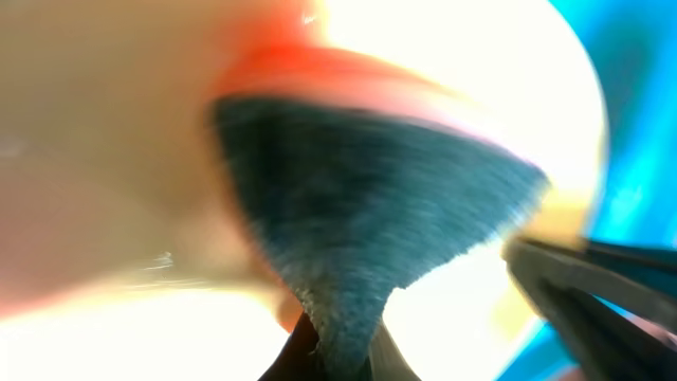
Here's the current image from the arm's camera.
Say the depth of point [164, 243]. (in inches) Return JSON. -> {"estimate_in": 3.4}
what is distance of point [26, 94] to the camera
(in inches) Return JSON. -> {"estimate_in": 2.7}
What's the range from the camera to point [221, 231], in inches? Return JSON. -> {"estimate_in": 3.5}
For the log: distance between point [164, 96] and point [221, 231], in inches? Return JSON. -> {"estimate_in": 1.4}
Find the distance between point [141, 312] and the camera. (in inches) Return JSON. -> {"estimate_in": 3.7}
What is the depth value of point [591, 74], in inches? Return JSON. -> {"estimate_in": 4.5}
